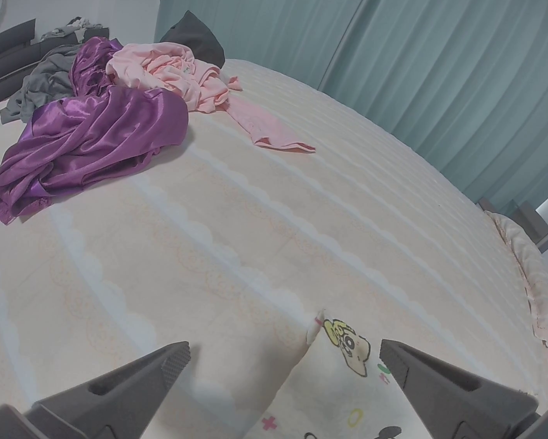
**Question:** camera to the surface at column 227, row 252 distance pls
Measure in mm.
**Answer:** 148 mm

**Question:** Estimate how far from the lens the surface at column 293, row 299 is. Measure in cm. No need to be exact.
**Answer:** 14 cm

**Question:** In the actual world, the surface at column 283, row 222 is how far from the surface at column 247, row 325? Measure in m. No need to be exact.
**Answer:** 0.10 m

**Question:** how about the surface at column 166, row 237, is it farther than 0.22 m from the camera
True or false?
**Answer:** False

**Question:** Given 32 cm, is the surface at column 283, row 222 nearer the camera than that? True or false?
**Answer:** True

